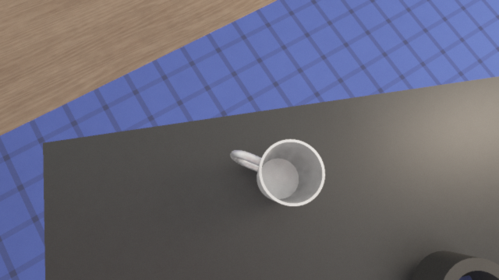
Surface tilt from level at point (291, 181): 0 deg
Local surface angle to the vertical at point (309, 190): 4 deg
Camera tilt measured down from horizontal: 76 deg
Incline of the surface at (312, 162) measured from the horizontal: 86 deg
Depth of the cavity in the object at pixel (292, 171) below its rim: 0.077m
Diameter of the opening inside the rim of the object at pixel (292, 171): 0.067m
